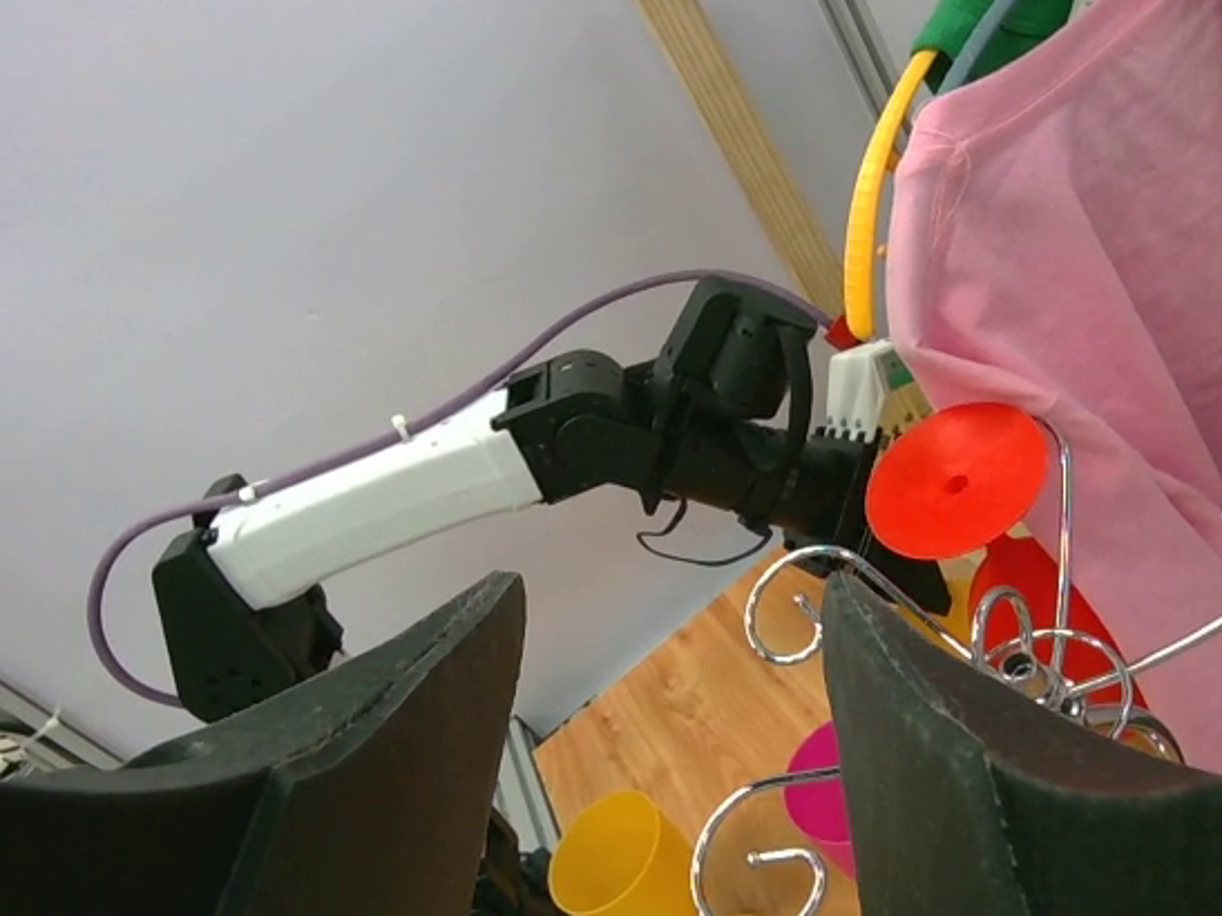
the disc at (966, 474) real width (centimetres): 7.5
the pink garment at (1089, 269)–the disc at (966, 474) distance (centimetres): 9.9
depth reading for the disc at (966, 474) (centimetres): 34.3
